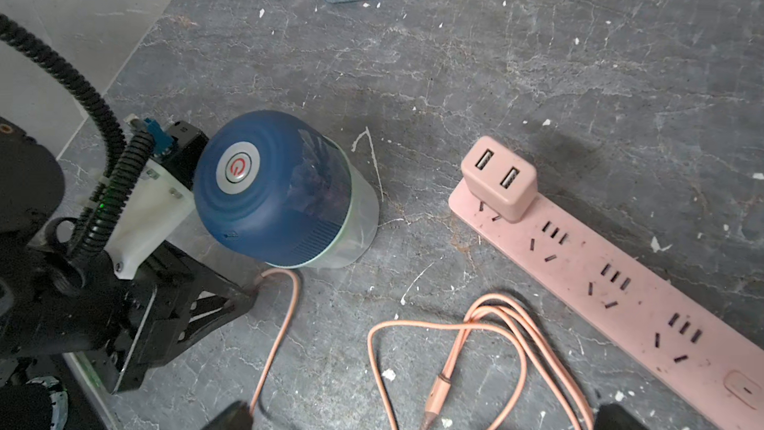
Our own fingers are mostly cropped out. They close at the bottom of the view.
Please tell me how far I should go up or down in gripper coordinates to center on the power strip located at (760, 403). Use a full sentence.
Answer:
The gripper's vertical error to the power strip located at (760, 403), expressed in its own frame, is 0.075 m down.
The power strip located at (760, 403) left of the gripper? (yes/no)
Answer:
no
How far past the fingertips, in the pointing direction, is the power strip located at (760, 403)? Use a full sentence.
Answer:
Along where the gripper points, the separation between its tips and the power strip located at (760, 403) is 0.063 m.
